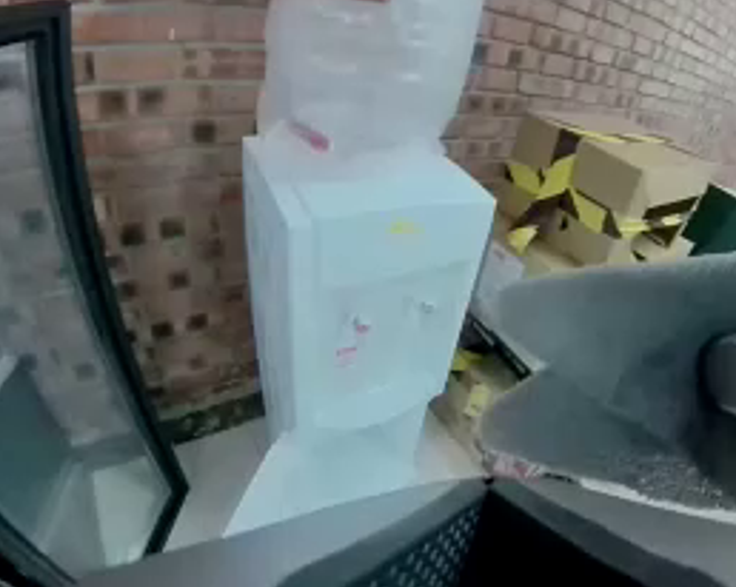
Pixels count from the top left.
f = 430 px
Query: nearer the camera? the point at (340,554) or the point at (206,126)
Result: point at (340,554)
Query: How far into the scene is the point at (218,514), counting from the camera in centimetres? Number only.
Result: 102.1
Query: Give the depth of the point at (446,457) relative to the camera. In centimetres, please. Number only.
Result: 115.9
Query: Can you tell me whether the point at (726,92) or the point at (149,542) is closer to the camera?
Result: point at (149,542)
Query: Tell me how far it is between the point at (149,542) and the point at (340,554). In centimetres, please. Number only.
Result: 112.6
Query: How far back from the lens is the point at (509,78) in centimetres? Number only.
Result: 87.8
